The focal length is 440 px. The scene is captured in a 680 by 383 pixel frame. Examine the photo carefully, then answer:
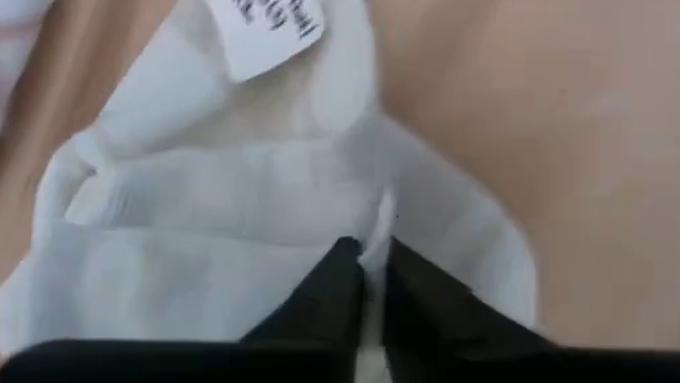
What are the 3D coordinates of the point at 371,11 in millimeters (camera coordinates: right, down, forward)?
(10, -57, 138)

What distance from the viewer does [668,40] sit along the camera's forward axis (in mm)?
121

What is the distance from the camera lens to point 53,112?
174 mm

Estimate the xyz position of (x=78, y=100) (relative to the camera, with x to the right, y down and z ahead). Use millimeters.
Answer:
(-107, -37, 171)

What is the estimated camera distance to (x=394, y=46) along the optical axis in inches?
5.42

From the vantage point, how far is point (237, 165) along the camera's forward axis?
0.138 metres

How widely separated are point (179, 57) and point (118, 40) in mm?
37

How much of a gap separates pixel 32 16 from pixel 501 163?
7.04 inches

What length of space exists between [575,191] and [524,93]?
3.2cm

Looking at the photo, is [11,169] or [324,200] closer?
[324,200]

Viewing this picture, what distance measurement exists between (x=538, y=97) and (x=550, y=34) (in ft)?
0.059

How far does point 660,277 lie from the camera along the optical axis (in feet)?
0.412

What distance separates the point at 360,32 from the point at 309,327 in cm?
10.1

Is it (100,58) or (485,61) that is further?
(100,58)

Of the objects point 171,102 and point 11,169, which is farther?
point 11,169

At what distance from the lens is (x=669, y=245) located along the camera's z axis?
0.125 metres

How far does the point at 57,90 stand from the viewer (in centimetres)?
17.2

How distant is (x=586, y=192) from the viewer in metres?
0.128

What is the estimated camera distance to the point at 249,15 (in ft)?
0.458

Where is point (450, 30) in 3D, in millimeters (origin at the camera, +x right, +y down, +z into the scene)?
(33, -49, 133)

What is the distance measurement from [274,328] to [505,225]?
3.56 inches
